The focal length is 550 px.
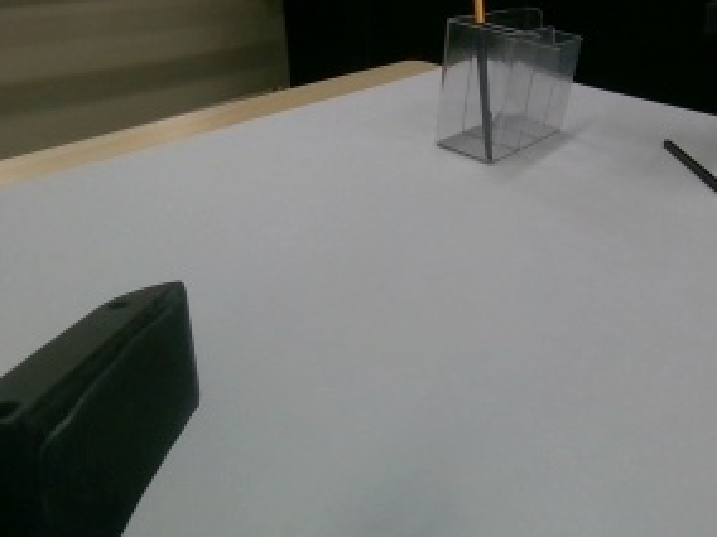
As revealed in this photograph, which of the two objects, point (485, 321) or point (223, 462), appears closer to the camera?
point (223, 462)

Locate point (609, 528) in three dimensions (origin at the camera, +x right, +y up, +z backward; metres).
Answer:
(0.086, -0.090, -0.181)

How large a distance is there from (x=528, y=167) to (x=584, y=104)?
20.5 cm

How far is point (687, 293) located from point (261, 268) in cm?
24.0

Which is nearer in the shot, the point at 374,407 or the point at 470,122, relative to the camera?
the point at 374,407

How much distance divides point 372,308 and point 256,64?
1762mm

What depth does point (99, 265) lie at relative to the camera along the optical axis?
0.994ft

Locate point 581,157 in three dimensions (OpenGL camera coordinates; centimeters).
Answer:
(19.2, 9.5, -45.3)

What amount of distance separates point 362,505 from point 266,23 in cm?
188.2

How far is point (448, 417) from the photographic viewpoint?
0.220 metres

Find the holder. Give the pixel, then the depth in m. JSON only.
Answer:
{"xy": [511, 81], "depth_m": 0.403}

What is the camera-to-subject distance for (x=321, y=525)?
0.182 meters

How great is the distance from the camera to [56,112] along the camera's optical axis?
1.465 meters

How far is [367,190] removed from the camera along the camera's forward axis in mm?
390

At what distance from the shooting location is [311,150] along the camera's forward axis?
44.6cm

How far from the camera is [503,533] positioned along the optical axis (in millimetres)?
180

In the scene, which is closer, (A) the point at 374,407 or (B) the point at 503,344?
(A) the point at 374,407

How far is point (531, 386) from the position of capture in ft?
0.768
